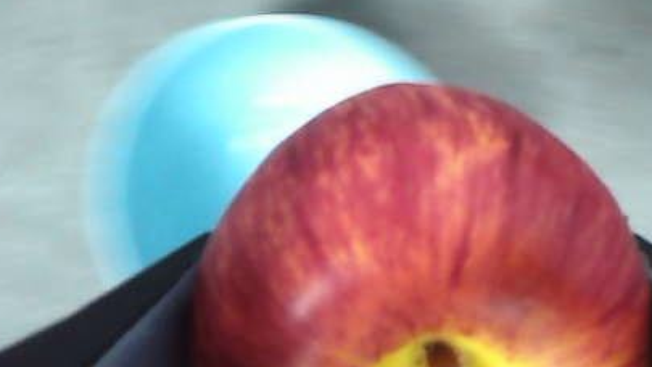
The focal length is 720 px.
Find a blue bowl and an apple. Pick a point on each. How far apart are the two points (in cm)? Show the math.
Blue bowl: pixel (195, 116), depth ≈ 26.8 cm
Apple: pixel (424, 272), depth ≈ 9.1 cm
Difference across the image ≈ 8.7 cm
Depth difference = 26.8 - 9.1 = 17.7 cm
Straight-line distance = sqrt(difference across the image^2 + depth difference^2) = sqrt(8.7^2 + 17.7^2) = 19.7 cm
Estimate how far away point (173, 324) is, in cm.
10.5
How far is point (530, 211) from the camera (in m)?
0.095
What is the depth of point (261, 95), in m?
0.283
